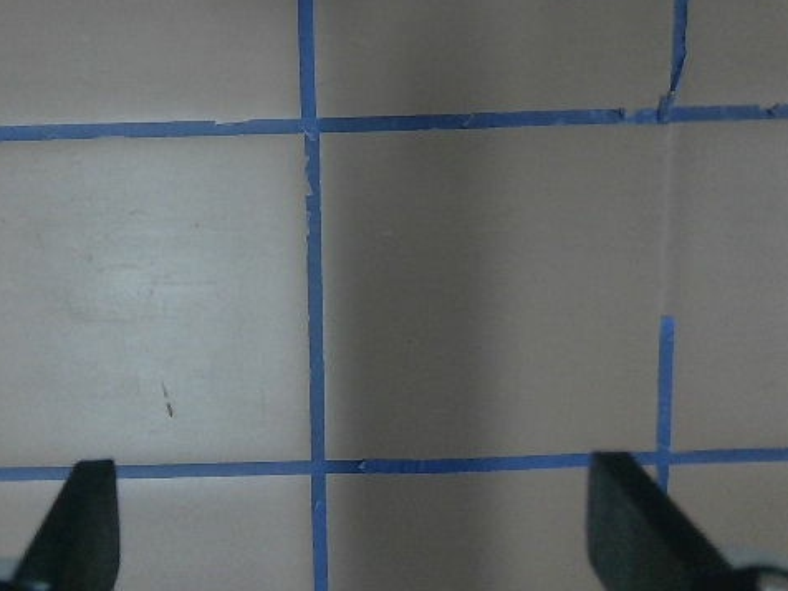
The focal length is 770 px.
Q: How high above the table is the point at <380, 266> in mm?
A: ~0 mm
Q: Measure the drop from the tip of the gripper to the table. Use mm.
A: ~358 mm
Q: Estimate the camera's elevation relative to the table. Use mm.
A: ~510 mm
